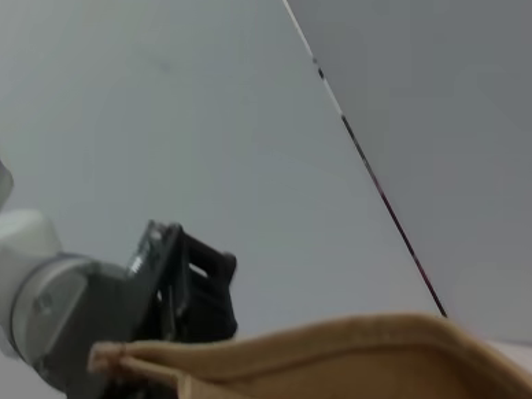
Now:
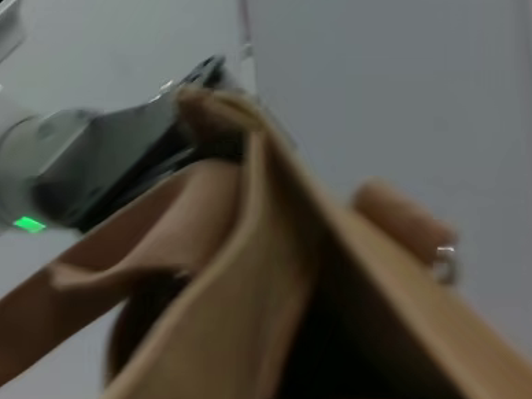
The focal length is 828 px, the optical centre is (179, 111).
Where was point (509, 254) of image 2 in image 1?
out of view
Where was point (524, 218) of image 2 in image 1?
out of view
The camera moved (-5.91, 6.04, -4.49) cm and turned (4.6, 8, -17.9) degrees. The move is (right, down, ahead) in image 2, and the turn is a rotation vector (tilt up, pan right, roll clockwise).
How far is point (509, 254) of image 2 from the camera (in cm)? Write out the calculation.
In image 1: out of view, so can't triangulate
Estimated depth ≈ 71.2 cm
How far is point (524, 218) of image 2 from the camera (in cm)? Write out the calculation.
In image 1: out of view, so can't triangulate
Estimated depth ≈ 69.7 cm
